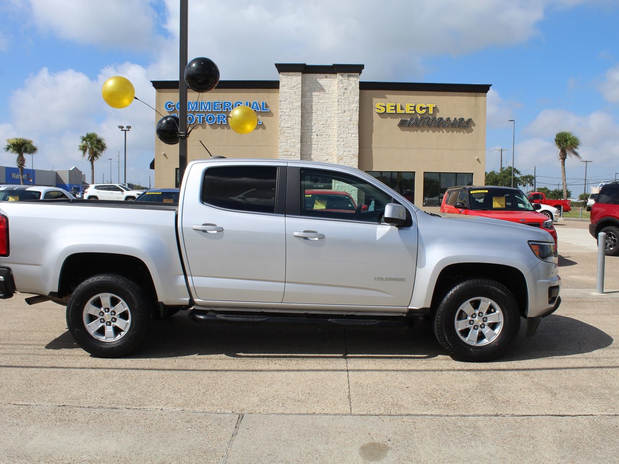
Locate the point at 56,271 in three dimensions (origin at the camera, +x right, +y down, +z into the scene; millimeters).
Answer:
(-2376, 368, 4802)

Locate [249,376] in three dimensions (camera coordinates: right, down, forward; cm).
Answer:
(-53, 128, 453)

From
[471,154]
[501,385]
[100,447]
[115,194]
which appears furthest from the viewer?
[115,194]

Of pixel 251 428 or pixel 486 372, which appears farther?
pixel 486 372

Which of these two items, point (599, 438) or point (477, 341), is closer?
point (599, 438)

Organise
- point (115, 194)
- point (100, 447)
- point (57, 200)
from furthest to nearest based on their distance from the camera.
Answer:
point (115, 194) > point (57, 200) > point (100, 447)

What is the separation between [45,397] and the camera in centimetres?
402

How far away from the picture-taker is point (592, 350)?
5.33 meters

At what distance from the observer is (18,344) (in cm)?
536

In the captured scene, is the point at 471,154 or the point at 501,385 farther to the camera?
the point at 471,154

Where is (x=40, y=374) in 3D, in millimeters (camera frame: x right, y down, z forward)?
(-2383, 1262, 4521)

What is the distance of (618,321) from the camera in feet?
21.4

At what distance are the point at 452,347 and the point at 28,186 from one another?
13.0m

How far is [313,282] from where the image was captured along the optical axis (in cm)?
476

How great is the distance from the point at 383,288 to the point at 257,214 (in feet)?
4.51

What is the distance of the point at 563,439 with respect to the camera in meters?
3.41

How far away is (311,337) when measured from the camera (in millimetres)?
5719

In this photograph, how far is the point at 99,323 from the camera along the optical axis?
4.88 meters

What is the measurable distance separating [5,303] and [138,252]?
12.0ft

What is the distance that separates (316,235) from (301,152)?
2344 centimetres

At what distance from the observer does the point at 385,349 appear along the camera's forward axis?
5.32m

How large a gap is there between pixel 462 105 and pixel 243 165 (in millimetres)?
25395

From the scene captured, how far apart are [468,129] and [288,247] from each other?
25.6 meters
